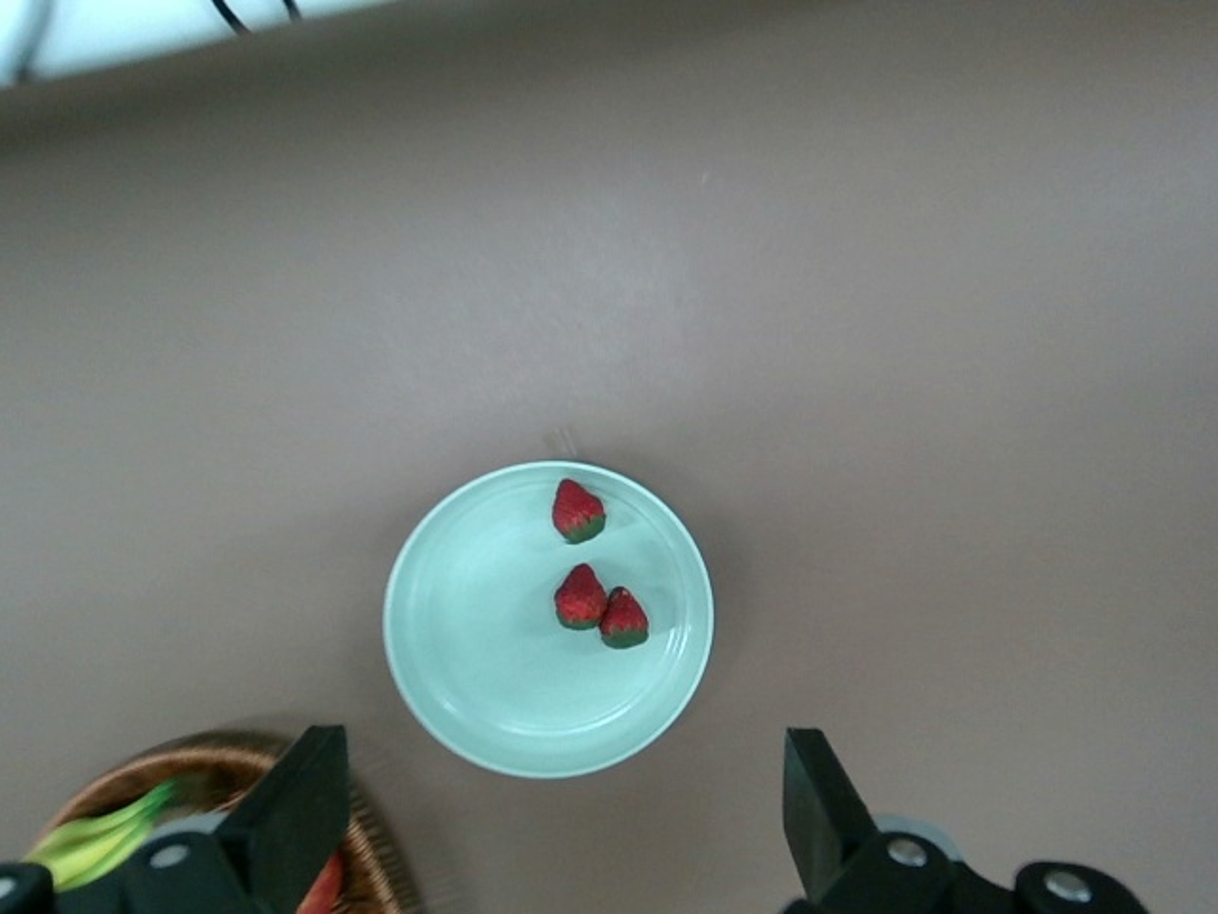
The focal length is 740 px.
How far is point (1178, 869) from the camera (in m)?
0.53
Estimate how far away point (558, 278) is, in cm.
45.4
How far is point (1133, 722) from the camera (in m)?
0.51
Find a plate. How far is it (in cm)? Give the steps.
Location: (474, 648)
Endpoints: (383, 619), (714, 619)
Size in pixels = 714 − 383 = 331 px
True size ≈ 20.1 cm
Distance = focal length × true size / size in pixels = 740 × 20.1 / 331 = 44.9 cm
